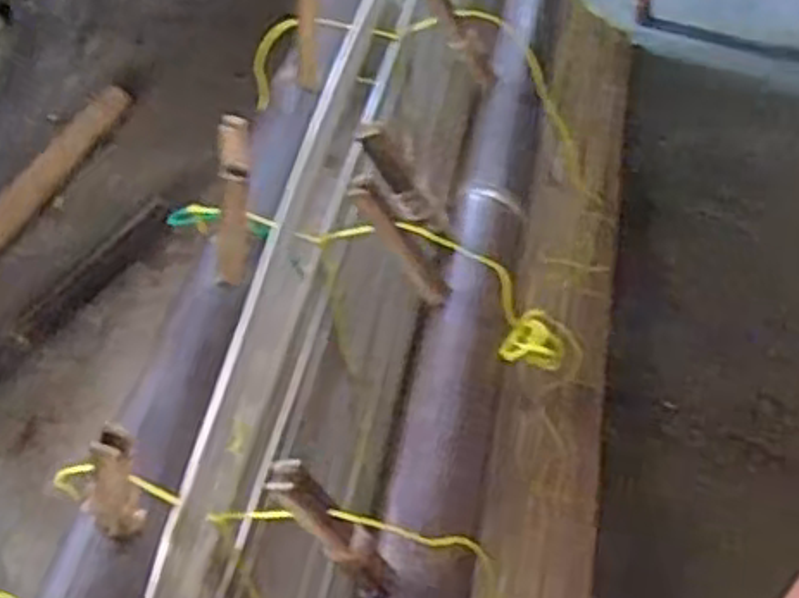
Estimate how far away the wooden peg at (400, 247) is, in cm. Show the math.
Edges: (353, 178), (444, 303)
True size ≈ 7.6 cm
Size in the image = √((444 − 353)² + (303 − 178)²) = 155 px
Focal length ≈ 980 px
Distance from the camera = focal length × true size ÷ size in the image = 980 × 7.6 ÷ 155 = 48.1 cm
